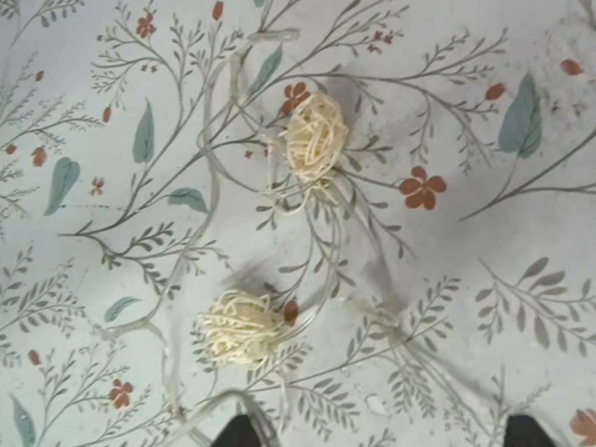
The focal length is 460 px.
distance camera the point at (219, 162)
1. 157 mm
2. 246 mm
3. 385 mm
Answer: 2. 246 mm
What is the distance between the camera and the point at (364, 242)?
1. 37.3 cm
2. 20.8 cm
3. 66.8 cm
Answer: 2. 20.8 cm
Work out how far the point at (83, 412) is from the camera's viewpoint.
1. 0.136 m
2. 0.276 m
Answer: 2. 0.276 m
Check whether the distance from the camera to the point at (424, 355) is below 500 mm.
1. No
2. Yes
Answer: 2. Yes
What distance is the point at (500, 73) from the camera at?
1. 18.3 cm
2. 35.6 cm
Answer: 1. 18.3 cm
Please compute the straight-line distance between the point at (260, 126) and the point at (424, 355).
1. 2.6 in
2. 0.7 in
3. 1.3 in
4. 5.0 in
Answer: 4. 5.0 in
